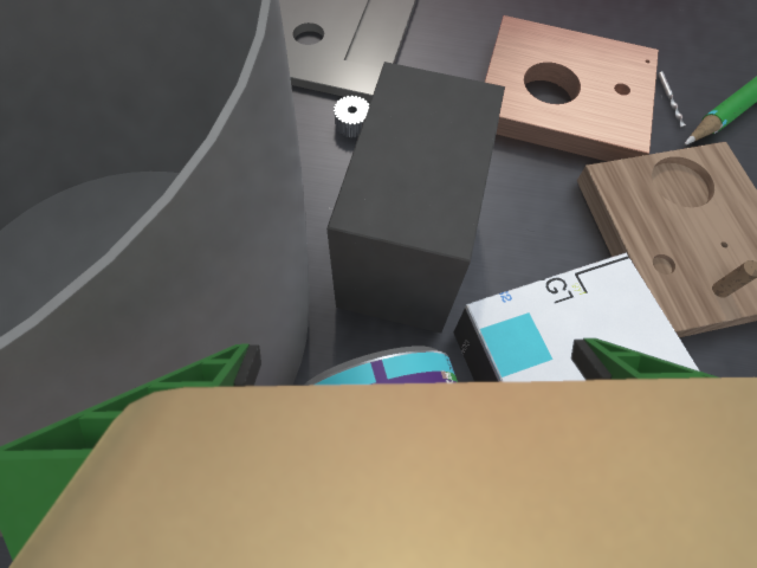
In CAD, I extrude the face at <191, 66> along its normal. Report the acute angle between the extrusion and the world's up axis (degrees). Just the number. 87
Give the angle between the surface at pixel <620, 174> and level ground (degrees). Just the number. 0
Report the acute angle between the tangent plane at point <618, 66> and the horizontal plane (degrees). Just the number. 0
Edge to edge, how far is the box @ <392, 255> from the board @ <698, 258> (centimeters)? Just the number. 8.0
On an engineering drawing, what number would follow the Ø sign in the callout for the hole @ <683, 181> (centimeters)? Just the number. 4.4
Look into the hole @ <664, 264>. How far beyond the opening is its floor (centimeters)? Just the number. 0.4
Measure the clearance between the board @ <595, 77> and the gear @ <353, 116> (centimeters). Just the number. 7.9
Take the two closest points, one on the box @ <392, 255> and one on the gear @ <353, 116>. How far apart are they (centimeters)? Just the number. 3.4
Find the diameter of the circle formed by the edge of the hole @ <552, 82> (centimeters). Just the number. 4.5
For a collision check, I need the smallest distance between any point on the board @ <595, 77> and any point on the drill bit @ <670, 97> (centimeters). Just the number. 0.8
